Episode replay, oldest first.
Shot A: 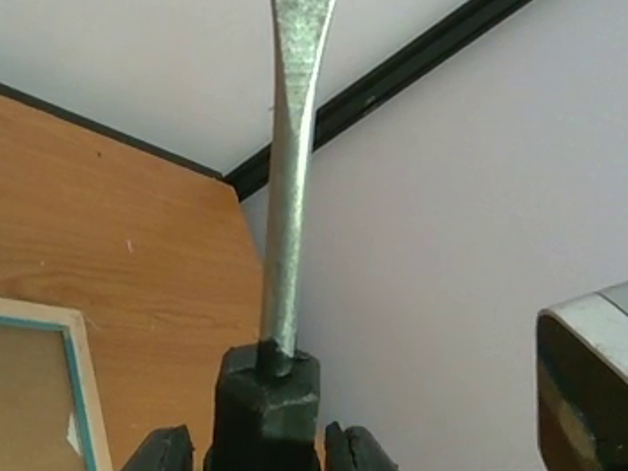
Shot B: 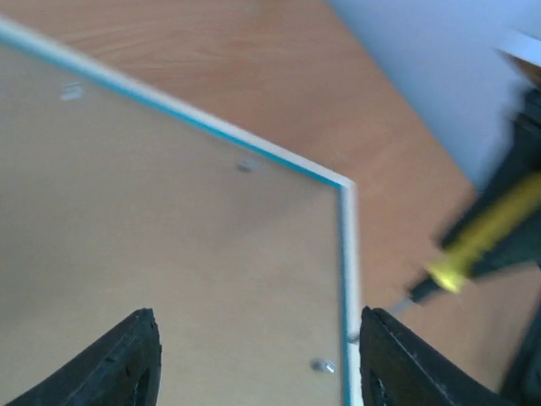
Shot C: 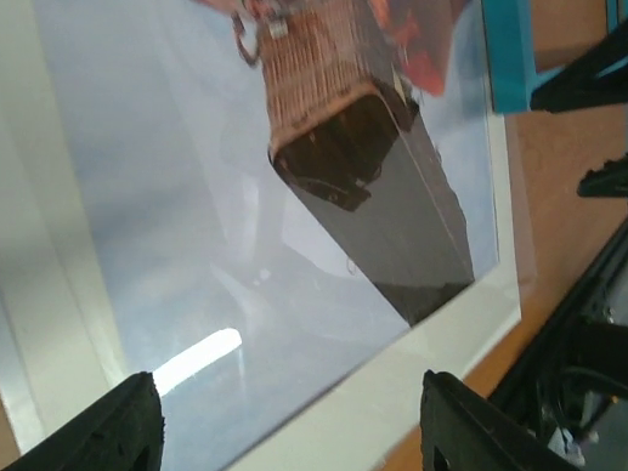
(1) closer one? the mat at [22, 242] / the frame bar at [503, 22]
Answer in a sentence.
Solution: Looking at the mat at [22, 242] and the frame bar at [503, 22], the camera sits closer to the mat.
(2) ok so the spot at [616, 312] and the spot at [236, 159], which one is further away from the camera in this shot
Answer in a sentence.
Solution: Comparing how far the spot at [616, 312] and the spot at [236, 159] are from the camera, the farther is the spot at [616, 312].
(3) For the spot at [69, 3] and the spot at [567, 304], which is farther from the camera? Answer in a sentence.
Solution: Between the spot at [567, 304] and the spot at [69, 3], the one that lies farther from the camera is the spot at [567, 304].
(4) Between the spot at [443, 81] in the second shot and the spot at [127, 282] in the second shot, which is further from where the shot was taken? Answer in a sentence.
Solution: Between the spot at [443, 81] in the second shot and the spot at [127, 282] in the second shot, the one that lies farther from the camera is the spot at [443, 81] in the second shot.
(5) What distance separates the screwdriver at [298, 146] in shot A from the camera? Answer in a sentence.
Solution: The distance between the lens and the screwdriver at [298, 146] in shot A is 81 millimetres.
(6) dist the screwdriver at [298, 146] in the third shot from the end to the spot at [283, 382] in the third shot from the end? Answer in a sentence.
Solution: The Euclidean distance from the screwdriver at [298, 146] in the third shot from the end to the spot at [283, 382] in the third shot from the end measures 28 millimetres.
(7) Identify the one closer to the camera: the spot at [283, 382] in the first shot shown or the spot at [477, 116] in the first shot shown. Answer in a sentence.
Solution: Out of the spot at [283, 382] in the first shot shown and the spot at [477, 116] in the first shot shown, closest to the camera is the spot at [283, 382] in the first shot shown.
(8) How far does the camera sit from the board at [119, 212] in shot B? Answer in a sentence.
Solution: The image puts the board at [119, 212] in shot B at a depth of 303 millimetres.
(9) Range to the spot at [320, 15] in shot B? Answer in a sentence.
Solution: The distance from the camera to the spot at [320, 15] in shot B is 661 millimetres.
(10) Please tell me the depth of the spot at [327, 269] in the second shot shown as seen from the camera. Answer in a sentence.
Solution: The spot at [327, 269] in the second shot shown sits 388 millimetres from the camera.
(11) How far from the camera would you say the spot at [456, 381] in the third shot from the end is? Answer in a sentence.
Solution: The depth of the spot at [456, 381] in the third shot from the end is 704 millimetres.
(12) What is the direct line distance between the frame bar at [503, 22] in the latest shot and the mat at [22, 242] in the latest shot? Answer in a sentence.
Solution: The straight-line distance between the frame bar at [503, 22] in the latest shot and the mat at [22, 242] in the latest shot is 292 millimetres.
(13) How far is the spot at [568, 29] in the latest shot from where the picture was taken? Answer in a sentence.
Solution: The spot at [568, 29] in the latest shot has a depth from the camera of 425 millimetres.
